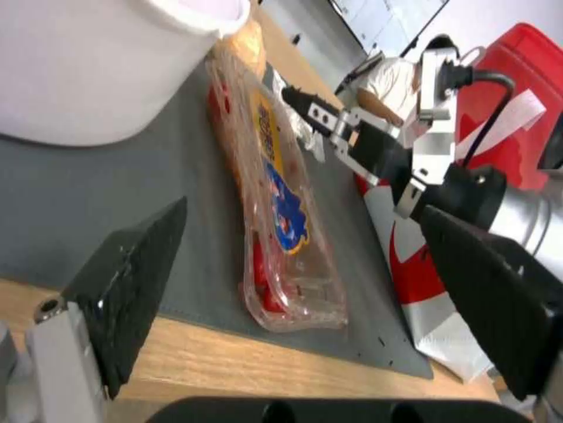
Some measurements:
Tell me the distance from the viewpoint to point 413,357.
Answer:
0.375 meters.
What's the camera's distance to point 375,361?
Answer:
0.299 meters.
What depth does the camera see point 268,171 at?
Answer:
0.233 meters.
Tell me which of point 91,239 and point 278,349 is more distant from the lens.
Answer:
Point 278,349.
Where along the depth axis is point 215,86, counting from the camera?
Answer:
0.249 meters.
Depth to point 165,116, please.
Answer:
0.226 meters.
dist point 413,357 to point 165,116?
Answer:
0.366 meters.
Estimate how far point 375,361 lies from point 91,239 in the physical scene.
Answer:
0.272 meters.
